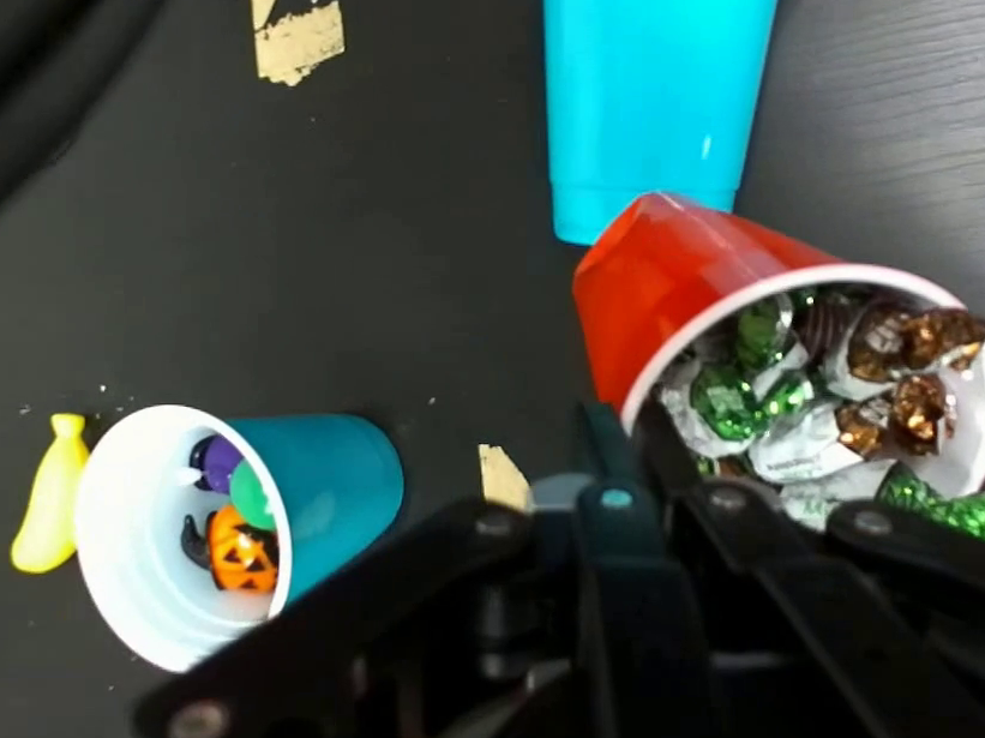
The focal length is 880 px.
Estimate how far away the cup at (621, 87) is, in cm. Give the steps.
Real span ≈ 7.3 cm
Endpoints: (547, 87), (758, 87)
Span in pixels = 758 - 547 = 211 px
Distance = focal length * real span / span in pixels = 880 * 7.3 / 211 = 30.4 cm
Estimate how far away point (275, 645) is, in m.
0.097
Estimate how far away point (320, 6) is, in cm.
41.1
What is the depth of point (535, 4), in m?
0.370
